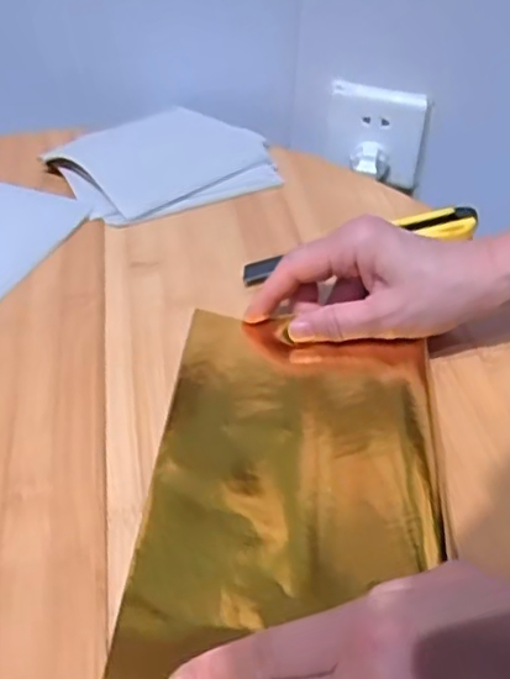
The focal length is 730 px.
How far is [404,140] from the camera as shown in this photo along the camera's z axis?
0.649 m

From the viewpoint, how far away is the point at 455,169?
0.666 metres

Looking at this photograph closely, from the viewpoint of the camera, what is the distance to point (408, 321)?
41.5 centimetres

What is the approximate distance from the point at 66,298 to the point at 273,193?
20.6cm

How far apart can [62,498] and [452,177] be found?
0.474 meters

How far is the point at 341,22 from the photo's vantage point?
2.171ft

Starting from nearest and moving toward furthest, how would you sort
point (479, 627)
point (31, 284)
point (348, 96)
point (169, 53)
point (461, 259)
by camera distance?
1. point (479, 627)
2. point (461, 259)
3. point (31, 284)
4. point (348, 96)
5. point (169, 53)

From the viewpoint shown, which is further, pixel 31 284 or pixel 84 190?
pixel 84 190

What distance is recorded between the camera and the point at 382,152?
2.116ft

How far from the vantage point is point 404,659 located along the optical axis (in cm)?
23.3

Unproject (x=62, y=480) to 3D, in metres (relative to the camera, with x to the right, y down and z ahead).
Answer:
(-0.095, 0.070, 0.370)

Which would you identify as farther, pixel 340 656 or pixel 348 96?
pixel 348 96

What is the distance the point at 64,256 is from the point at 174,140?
0.185 meters

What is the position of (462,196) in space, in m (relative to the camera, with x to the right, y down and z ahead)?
(0.198, -0.136, 0.682)

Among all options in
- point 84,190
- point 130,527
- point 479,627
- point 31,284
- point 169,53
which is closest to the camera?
point 479,627

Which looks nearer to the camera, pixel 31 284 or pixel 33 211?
pixel 31 284

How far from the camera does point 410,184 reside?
2.208 ft

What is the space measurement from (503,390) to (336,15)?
404 millimetres

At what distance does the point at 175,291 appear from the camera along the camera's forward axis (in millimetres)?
491

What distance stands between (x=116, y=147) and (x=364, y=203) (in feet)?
0.708

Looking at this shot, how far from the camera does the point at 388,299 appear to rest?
41.4cm

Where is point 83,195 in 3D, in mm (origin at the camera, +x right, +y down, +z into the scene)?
(-131, -111, 570)

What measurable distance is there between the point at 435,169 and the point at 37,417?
17.17 inches
